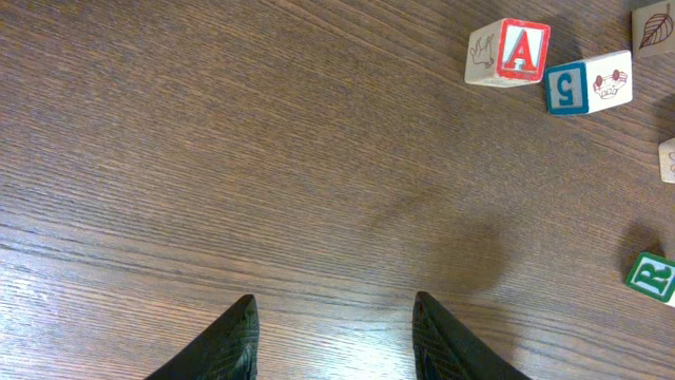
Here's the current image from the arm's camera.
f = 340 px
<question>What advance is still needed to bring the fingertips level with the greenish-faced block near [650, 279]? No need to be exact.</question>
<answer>The gripper's remaining advance to be level with the greenish-faced block near [650, 279] is 13 centimetres.</answer>
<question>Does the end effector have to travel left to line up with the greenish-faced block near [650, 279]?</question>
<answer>no</answer>
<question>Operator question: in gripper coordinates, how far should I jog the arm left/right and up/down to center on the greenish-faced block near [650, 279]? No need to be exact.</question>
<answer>To center the greenish-faced block near [650, 279] on the tool axis, the gripper moves 23 centimetres right and 10 centimetres down.</answer>
